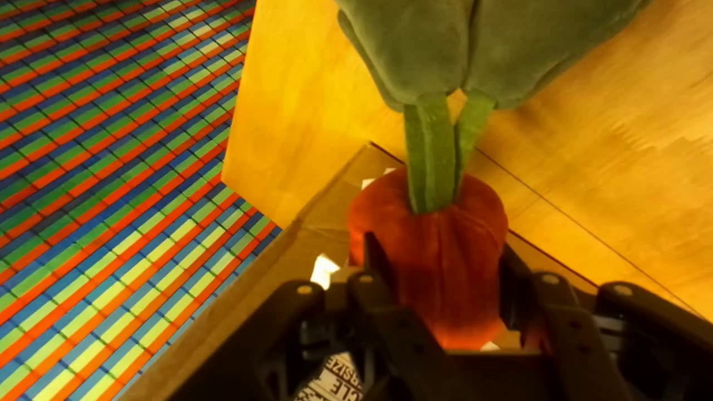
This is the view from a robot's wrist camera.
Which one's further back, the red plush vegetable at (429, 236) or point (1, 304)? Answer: point (1, 304)
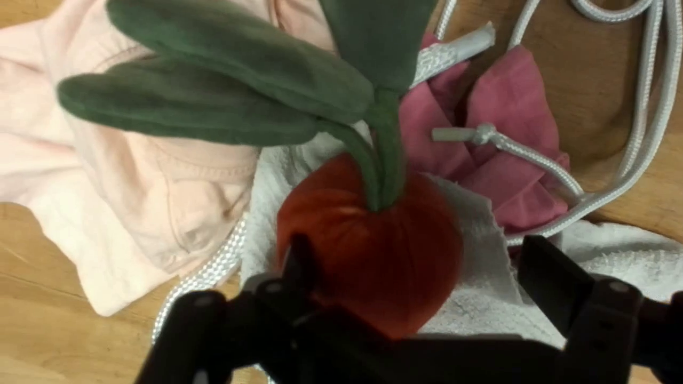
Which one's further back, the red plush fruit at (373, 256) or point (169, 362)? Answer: red plush fruit at (373, 256)
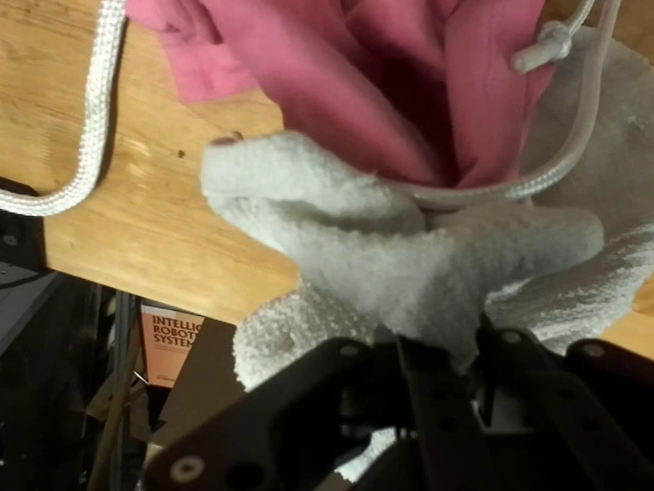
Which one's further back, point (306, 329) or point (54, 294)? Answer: point (54, 294)
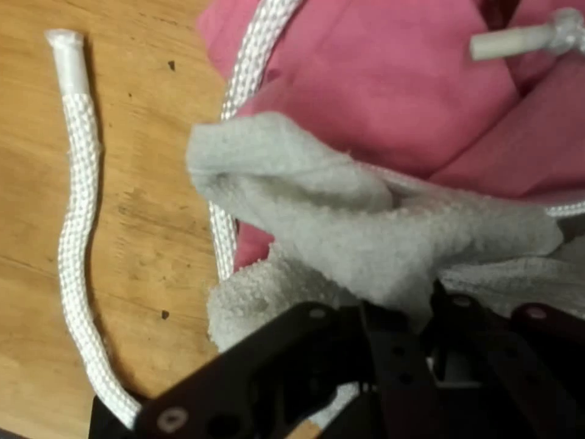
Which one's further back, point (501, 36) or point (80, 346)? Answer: point (80, 346)
